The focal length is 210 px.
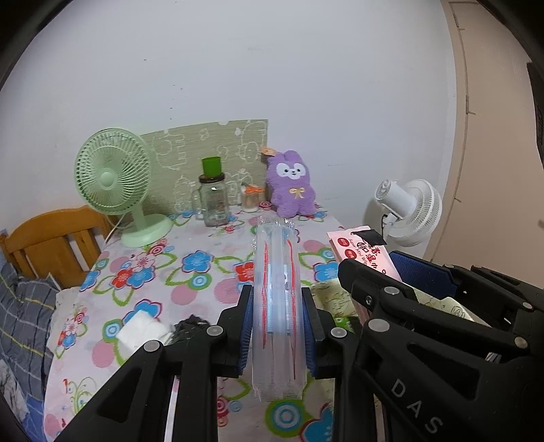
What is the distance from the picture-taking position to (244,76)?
49.9 cm

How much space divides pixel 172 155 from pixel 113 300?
0.46 meters

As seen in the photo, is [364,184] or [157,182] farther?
[364,184]

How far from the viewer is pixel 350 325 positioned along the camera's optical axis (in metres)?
0.26

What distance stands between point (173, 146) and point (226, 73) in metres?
0.28

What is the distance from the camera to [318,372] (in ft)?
0.20

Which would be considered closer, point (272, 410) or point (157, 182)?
point (272, 410)

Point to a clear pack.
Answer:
(277, 305)

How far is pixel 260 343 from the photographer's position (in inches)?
3.38

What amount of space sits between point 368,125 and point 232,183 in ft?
1.88

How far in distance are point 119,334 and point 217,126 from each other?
59.9cm

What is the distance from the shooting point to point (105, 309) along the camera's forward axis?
30.1 centimetres

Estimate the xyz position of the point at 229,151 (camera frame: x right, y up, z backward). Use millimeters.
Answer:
(-144, 273, -618)

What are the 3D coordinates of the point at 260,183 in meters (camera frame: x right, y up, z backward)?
(-0.046, 0.186, -0.700)

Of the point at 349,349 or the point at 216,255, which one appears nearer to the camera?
the point at 349,349

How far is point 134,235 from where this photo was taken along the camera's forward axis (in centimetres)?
50.1

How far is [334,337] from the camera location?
0.07 metres

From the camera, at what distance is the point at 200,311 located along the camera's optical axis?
326 millimetres
